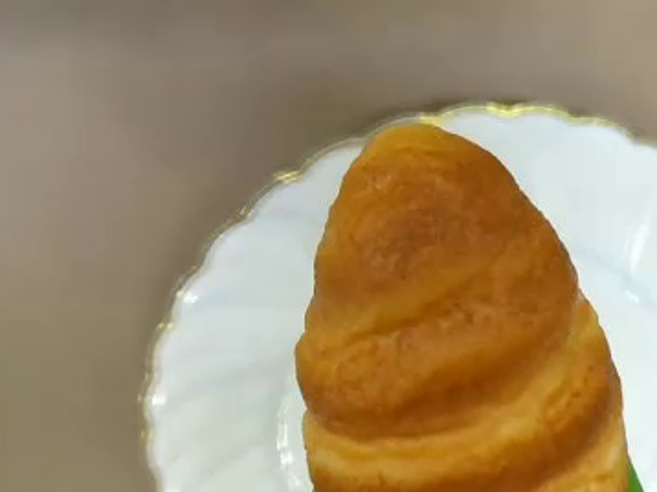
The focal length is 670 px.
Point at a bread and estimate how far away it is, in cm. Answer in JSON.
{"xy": [467, 456], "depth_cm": 9.5}
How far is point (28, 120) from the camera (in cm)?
16.9
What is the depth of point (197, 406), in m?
0.200
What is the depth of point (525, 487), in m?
0.096
